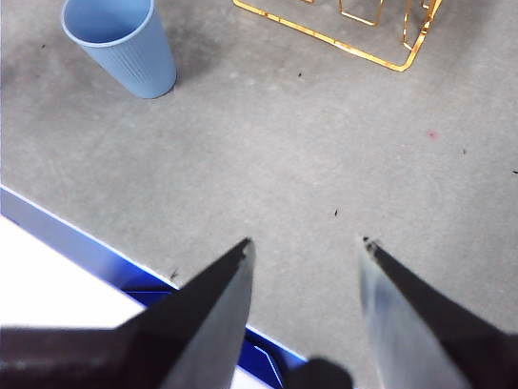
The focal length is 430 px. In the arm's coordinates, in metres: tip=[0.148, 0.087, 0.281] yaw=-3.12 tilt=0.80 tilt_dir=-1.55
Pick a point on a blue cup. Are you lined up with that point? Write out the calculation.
Blue cup: pixel (109, 14)
Spot straight below the gripper: (307, 323)
Error right in the image ≈ -0.202 m
Error up in the image ≈ 0.278 m
Image right, in the arm's axes = (cos(yaw), sin(yaw)) = (cos(-3.12), sin(-3.12)) = (-1.000, -0.022)
Image up, in the arm's axes = (-sin(yaw), cos(yaw)) = (0.022, -1.000)
Move = error right · image right + error up · image up = -0.202 · (-1.000, -0.022) + 0.278 · (0.022, -1.000) = (0.208, -0.274) m
New position = tip + move = (0.148, 0.087) + (0.208, -0.274) = (0.356, -0.187) m
Length of the move = √(0.208² + (-0.274)²) = 0.344 m
Lined up (within 0.02 m)? 0.344 ≥ 0.02, so no
